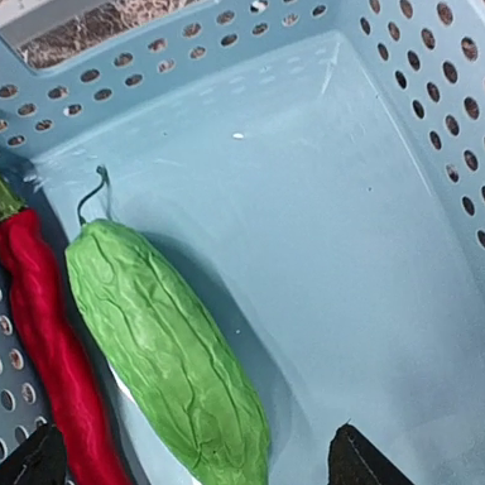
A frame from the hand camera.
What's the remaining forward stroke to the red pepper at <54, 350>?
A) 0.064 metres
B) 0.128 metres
A
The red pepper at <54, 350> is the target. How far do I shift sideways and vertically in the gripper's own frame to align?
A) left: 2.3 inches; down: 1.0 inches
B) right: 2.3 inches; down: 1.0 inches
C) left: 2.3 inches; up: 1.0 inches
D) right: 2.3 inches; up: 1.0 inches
A
